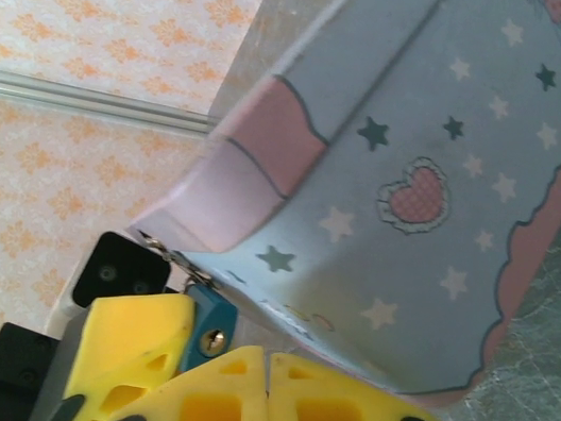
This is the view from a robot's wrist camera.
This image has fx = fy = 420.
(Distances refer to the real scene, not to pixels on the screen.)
Distance (point (234, 234), point (104, 12)) = 60.6 cm
depth at point (361, 125) = 7.4 cm
which farther point (104, 12) or point (341, 81) = point (104, 12)
farther from camera (point (234, 234) vs point (81, 232)) = point (81, 232)
depth to point (381, 408) = 6.6 cm
camera depth of point (304, 303) = 7.8 cm
3D dist point (304, 303) to point (341, 81) = 4.1 cm
